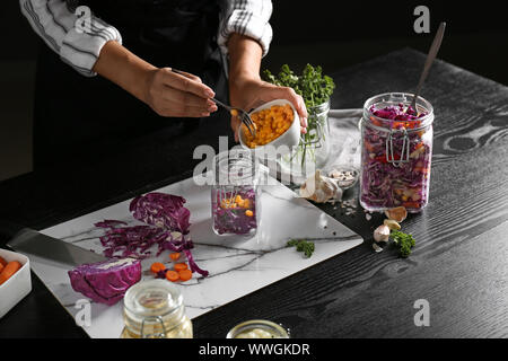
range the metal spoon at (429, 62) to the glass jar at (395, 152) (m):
0.17
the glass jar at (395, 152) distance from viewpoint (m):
1.76
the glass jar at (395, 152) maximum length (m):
0.18
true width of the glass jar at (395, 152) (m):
0.11
